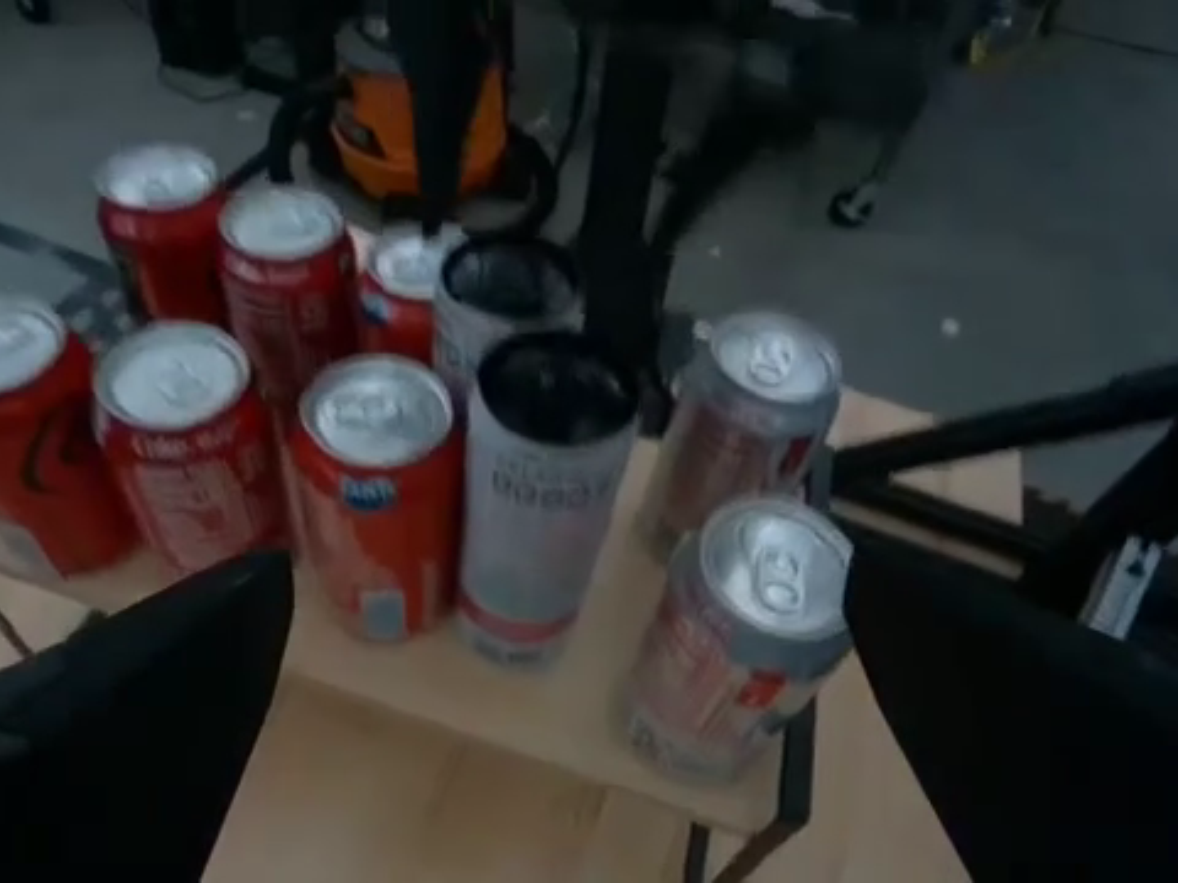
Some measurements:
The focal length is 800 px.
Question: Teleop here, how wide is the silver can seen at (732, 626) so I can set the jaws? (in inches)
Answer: 2.3 in

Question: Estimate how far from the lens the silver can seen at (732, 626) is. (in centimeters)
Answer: 25.5 cm

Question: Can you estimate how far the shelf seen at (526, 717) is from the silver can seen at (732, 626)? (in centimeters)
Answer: 12.6 cm

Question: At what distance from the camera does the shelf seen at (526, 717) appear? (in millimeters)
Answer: 346 mm

